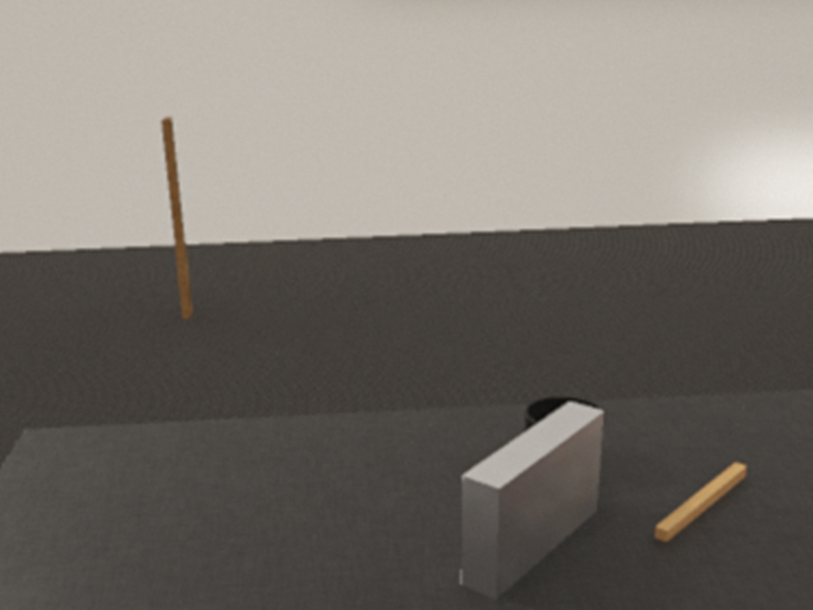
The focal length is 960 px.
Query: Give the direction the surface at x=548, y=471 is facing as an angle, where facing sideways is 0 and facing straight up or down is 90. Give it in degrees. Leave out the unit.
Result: 0
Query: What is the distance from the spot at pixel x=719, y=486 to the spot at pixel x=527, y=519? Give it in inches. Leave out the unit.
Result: 8.1
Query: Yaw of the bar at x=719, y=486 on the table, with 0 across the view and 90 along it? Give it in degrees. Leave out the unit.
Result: 48
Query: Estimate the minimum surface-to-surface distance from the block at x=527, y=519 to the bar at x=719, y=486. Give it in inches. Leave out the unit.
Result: 2.1
